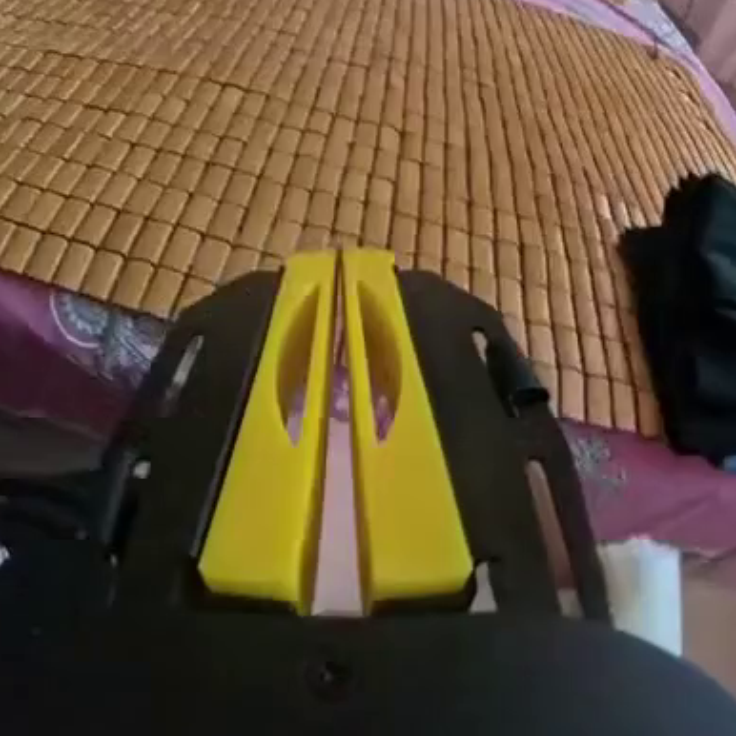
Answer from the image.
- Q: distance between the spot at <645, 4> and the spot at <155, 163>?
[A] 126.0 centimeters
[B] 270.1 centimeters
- A
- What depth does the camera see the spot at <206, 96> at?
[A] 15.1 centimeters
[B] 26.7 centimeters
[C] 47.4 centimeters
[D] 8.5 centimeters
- C
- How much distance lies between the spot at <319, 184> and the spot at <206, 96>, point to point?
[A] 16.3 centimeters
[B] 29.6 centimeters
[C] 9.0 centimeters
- A
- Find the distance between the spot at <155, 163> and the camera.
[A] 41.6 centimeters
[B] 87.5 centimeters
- A
